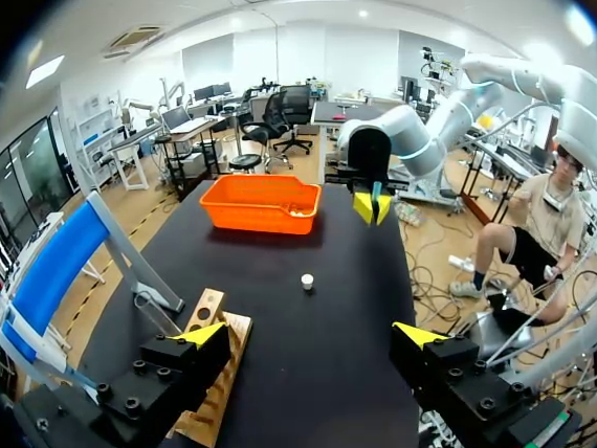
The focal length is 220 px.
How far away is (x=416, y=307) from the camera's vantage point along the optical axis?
114.7cm

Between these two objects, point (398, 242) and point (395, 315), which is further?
point (398, 242)

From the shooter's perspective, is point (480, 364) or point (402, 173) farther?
point (402, 173)

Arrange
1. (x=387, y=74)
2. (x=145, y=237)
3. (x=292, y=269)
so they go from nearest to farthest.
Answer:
(x=292, y=269), (x=145, y=237), (x=387, y=74)

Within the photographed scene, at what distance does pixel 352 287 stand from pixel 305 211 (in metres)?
0.26

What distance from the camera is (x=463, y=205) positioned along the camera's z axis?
201.5 centimetres

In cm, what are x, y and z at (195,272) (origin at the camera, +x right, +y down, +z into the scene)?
(-23.6, 10.6, 46.0)

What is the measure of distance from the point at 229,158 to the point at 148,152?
253.9 centimetres

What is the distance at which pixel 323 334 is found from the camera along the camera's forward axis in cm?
34.4

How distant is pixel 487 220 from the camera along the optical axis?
169.7 cm

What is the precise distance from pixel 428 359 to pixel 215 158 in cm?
281.7

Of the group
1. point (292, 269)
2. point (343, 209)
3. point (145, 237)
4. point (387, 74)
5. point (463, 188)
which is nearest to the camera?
point (292, 269)

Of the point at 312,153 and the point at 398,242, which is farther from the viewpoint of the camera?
the point at 312,153

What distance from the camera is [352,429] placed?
209 mm

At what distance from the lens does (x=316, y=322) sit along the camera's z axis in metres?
0.36

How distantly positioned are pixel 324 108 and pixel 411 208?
132.5 centimetres

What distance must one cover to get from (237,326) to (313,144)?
329.7cm

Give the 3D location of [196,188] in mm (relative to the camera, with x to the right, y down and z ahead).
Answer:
(-383, -138, 770)

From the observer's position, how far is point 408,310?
0.36 m

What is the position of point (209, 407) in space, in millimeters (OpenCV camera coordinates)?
(-131, 254, 215)

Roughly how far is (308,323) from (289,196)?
363 millimetres

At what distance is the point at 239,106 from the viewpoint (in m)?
2.20

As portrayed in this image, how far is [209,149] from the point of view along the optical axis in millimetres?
2547
